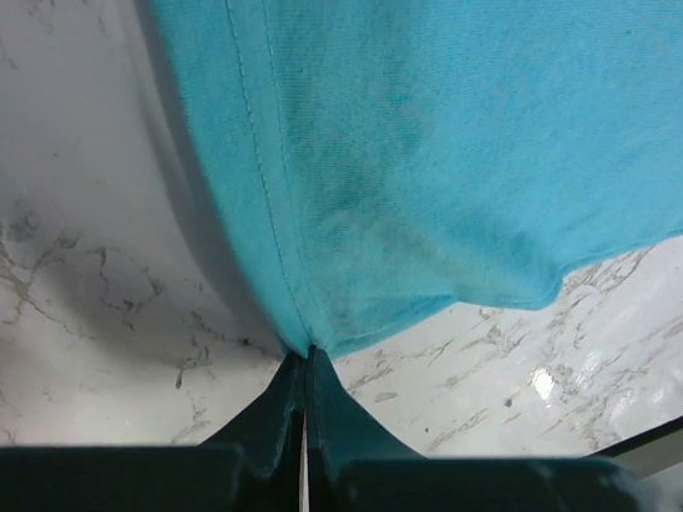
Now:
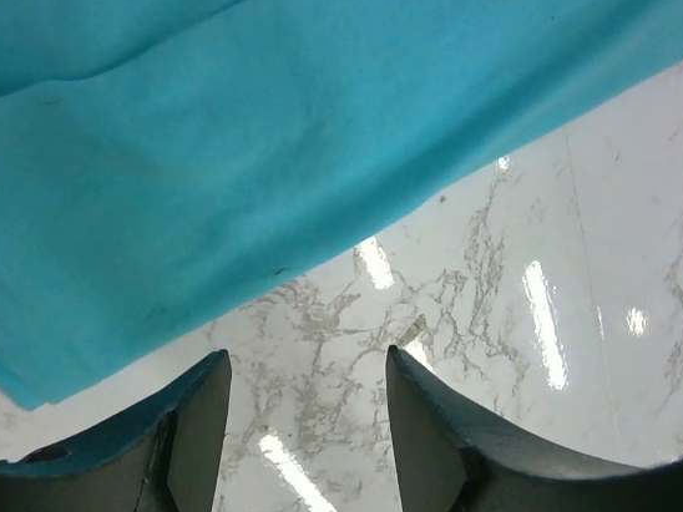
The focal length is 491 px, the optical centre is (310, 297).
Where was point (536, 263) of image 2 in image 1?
out of view
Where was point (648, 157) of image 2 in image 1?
out of view
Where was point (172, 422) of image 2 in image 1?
on the gripper
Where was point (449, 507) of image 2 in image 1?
on the gripper
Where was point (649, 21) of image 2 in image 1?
out of view
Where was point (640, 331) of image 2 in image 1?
out of view
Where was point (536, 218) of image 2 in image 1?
out of view
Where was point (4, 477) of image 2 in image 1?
on the gripper
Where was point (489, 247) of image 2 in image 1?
out of view
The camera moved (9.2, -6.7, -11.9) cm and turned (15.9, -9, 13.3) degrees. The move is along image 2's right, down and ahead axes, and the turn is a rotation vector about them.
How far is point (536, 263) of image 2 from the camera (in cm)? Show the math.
In image 1: out of view, so can't triangulate
Estimated depth ≈ 26.4 cm
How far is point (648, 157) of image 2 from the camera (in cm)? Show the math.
In image 1: out of view, so can't triangulate
Estimated depth ≈ 25.9 cm
